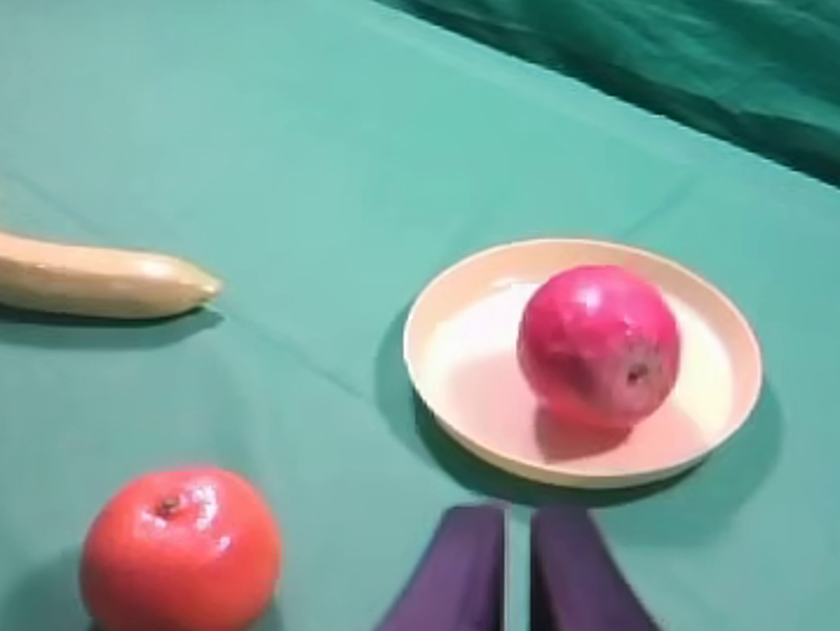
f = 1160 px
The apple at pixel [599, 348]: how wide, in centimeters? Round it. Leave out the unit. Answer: 8
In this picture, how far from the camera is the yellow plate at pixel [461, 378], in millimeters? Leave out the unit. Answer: 599
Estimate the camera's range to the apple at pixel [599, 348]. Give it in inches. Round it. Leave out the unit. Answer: 21
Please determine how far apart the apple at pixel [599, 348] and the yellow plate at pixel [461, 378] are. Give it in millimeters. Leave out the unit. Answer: 100
